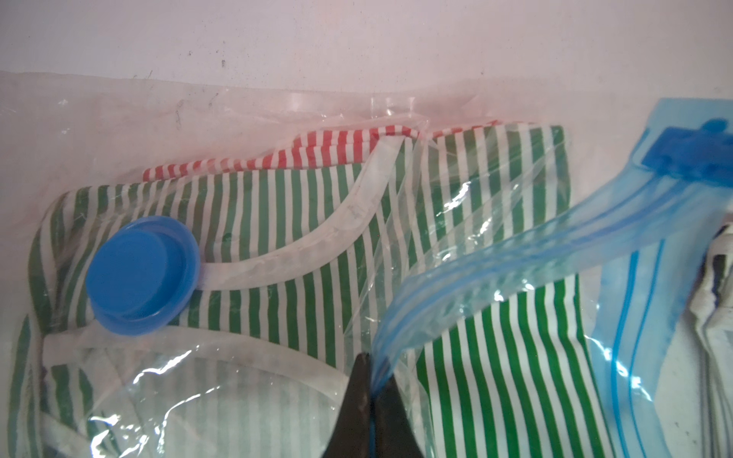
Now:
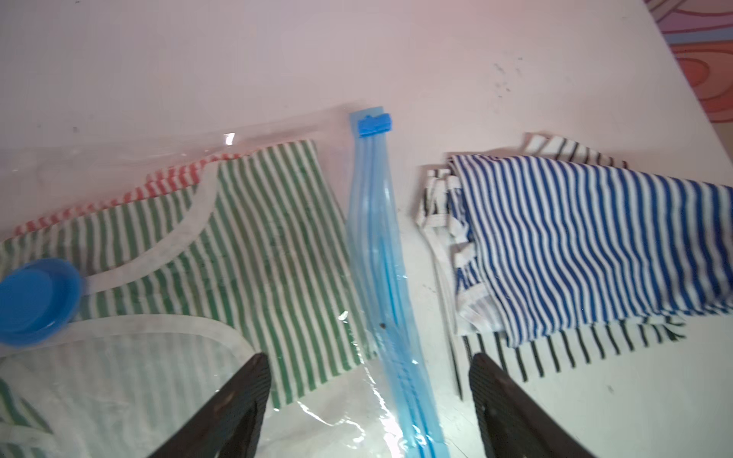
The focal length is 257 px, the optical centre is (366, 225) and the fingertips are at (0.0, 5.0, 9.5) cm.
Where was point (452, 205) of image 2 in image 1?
out of view
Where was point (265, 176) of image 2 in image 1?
[467, 175]
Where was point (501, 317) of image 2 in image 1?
out of view
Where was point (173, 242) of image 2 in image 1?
[317, 245]
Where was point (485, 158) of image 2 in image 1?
out of view
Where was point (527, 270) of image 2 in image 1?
out of view
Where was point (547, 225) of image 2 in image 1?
out of view
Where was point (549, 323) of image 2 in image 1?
out of view
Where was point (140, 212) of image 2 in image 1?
[280, 187]
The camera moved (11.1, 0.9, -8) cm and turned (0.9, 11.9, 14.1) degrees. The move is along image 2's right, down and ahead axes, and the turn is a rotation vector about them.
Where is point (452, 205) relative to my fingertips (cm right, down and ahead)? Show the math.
Same point in image 1: out of view, so can't triangulate
Depth ~ 26.2 cm
Right of the camera = (x - centre x) * depth / focal length = (452 - 366) * 26.2 / 257 = 8.8 cm
Down from the camera = (y - centre y) * depth / focal length = (205 - 225) * 26.2 / 257 = -2.0 cm
From the fingertips = (right, down, depth) - fingertips = (8.8, -2.0, 26.2) - (0.0, 5.0, 9.5) = (8.8, -7.0, 16.7) cm
Would closing now pinch that exact spot? no
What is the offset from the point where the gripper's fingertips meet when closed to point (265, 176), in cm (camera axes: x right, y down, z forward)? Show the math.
Same point in image 1: (467, 175)
Lens distortion: small
Corrected for the turn = (467, 175) rotated by (-0.9, -11.9, -14.1) degrees = (396, 166)
Disparity in x = 396 - 265 = 131 px
Pixels from centre = 396 - 366 = 30 px
Depth = (focal length * move right - pixels from centre * move ahead) / disparity = (257 * 11.1 - 30 * (-8)) / 131 = (2852.7 - (-240)) / 131 = 3092.7 / 131 = 23.6 cm
Right of the camera ~ -9.4 cm
Down from the camera ~ -4.2 cm
From the fingertips = (right, down, depth) - fingertips = (-9.4, -4.2, 23.6) - (0.0, 5.0, 9.5) = (-9.4, -9.2, 14.1) cm
Would closing now pinch that exact spot? no
